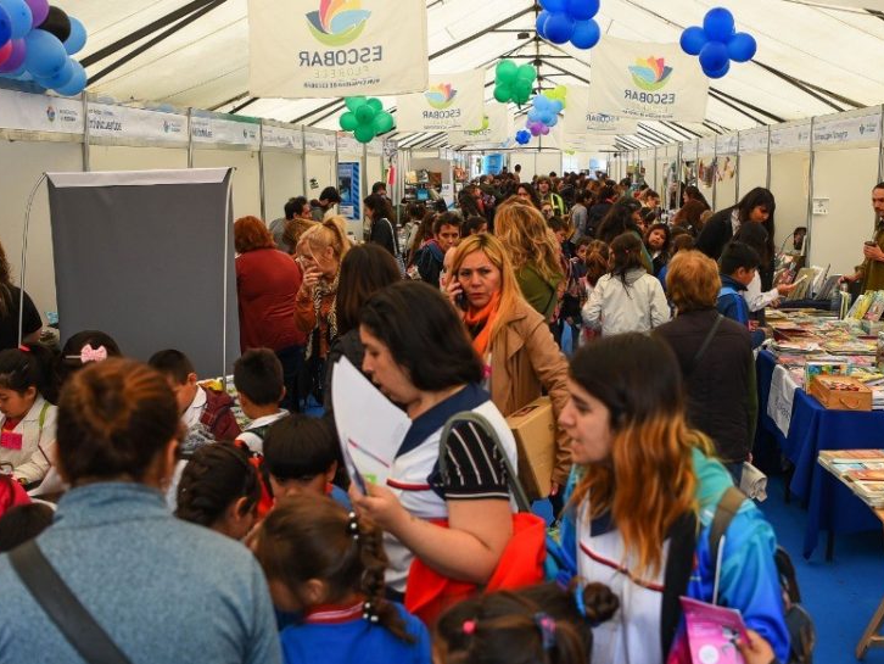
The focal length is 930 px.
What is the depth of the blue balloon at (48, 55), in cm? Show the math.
Opposite edges: (44, 30), (44, 76)
Actual span ~ 25.8 cm
Span in pixels = 76 - 30 = 46 px
Depth = focal length * actual span / span in pixels = 930 * 25.8 / 46 = 521.6 cm
